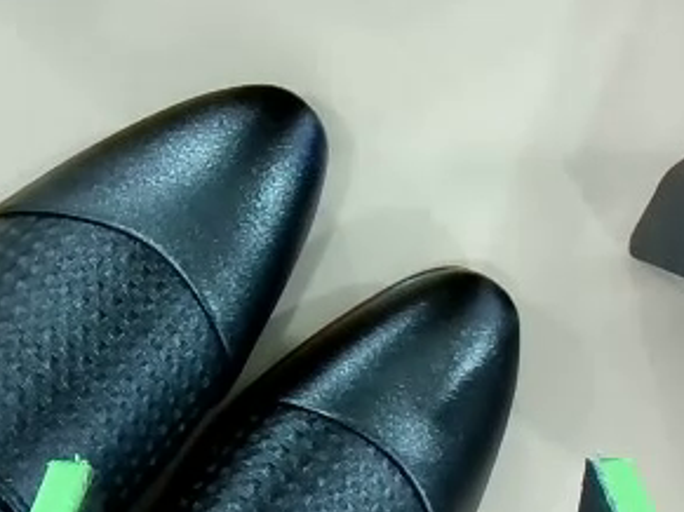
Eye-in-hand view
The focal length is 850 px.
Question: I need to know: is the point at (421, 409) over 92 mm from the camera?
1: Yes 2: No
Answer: 1

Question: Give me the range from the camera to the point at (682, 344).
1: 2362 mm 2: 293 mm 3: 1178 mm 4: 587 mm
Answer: 2

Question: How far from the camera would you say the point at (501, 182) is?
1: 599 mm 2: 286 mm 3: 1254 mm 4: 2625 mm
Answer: 2

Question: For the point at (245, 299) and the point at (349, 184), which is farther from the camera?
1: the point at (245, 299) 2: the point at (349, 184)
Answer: 2

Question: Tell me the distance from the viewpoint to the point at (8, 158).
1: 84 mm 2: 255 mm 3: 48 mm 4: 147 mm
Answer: 2

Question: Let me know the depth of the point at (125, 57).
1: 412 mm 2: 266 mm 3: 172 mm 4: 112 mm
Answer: 2

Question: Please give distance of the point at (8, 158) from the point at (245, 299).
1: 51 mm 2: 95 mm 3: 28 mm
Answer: 2

